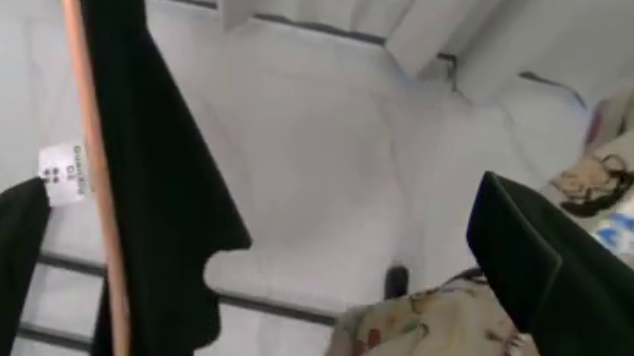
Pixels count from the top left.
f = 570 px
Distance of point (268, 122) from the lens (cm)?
It's 123.4cm away.

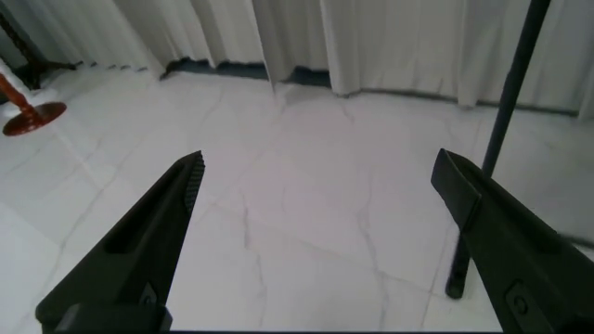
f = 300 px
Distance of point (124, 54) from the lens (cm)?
It's 237.5cm away.

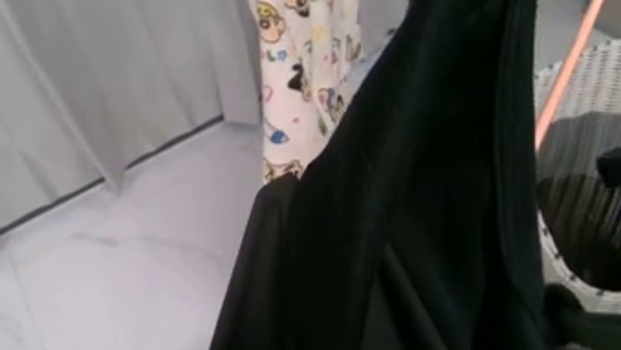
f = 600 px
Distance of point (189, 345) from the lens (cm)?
It's 126.6cm away.

